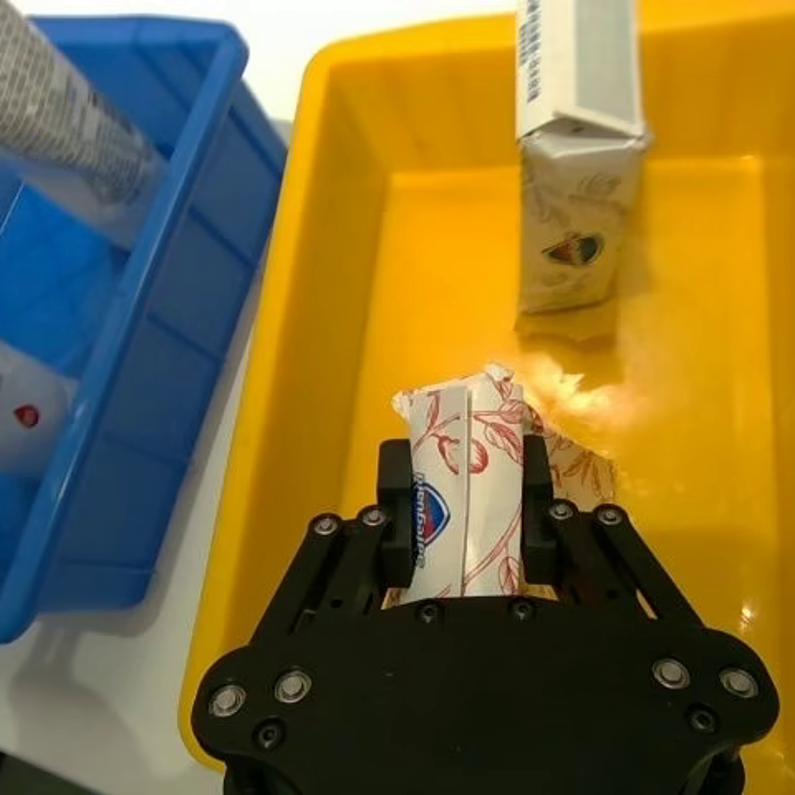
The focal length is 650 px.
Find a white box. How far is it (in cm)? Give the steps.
Location: (580, 125)
Edges: (522, 156), (643, 156)
Span in pixels = 643 - 522 = 121 px
Actual span ~ 3.1 cm
Depth = focal length * actual span / span in pixels = 650 * 3.1 / 121 = 16.7 cm
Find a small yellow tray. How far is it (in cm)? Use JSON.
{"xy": [727, 365], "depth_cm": 24.4}
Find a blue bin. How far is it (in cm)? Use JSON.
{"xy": [65, 307], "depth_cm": 32.6}
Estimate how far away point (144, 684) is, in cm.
26.5
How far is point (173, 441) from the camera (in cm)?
26.9
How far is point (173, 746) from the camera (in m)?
0.256
